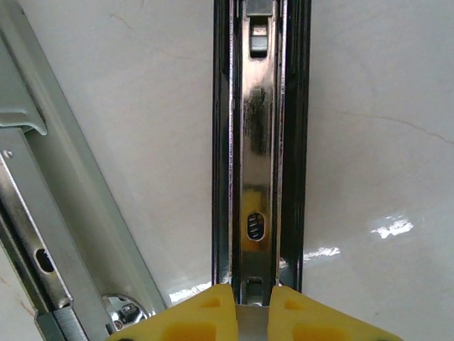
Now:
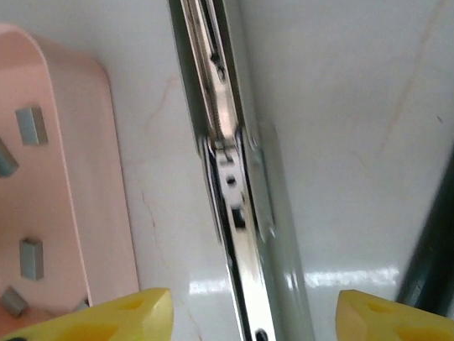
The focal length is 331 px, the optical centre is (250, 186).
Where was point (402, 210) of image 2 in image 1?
[186, 72]
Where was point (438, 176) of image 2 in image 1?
[211, 20]
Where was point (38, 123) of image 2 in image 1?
out of view
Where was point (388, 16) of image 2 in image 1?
out of view
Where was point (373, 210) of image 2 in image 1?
[157, 80]
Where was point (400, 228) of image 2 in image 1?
[192, 95]
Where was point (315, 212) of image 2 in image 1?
[98, 102]
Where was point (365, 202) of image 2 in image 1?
[146, 74]
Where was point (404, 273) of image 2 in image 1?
[213, 149]
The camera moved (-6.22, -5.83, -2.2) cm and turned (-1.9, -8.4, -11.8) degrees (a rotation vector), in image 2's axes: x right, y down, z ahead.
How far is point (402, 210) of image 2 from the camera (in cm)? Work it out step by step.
Same point in image 1: (186, 72)
Lens distortion: small
With the camera's turn undone = (186, 72) rotated by (1.9, 8.4, 11.8) degrees = (260, 55)
Parallax in y = 55 - 210 = -155 px
Pixels from centre = 55 - 186 = -131 px
Depth = (focal length * move down - pixels from centre * move ahead) / parallax = (331 * (-5.83) - (-131) * (-2.2)) / (-155) = (-1929.73 - 288.2) / (-155) = -2217.93 / (-155) = 14.3 cm
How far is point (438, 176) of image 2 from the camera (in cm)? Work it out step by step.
Same point in image 1: (211, 20)
Lens distortion: small
With the camera's turn undone = (211, 20) rotated by (1.9, 8.4, 11.8) degrees = (296, 6)
Parallax in y = 6 - 176 = -170 px
Pixels from centre = 6 - 186 = -180 px
Depth = (focal length * move down - pixels from centre * move ahead) / parallax = (331 * (-5.83) - (-180) * (-2.2)) / (-170) = (-1929.73 - 396) / (-170) = -2325.73 / (-170) = 13.7 cm
